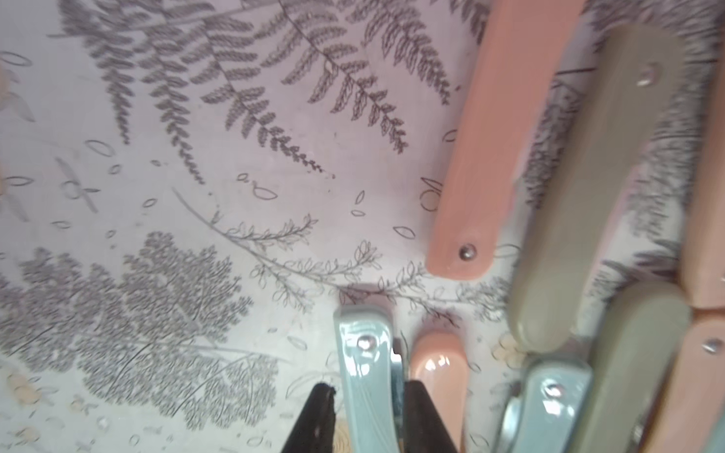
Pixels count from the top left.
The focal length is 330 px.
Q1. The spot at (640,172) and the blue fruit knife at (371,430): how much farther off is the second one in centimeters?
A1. Approx. 2.4 cm.

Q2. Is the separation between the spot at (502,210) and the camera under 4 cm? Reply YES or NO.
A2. NO.

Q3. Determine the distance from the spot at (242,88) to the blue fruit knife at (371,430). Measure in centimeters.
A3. Approx. 12.3 cm.

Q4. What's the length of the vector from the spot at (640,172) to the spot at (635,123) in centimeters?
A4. Approx. 2.0 cm.

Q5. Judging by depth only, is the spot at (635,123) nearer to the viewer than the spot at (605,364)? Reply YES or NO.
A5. YES.

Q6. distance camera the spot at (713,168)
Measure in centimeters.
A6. Approx. 9.5 cm.

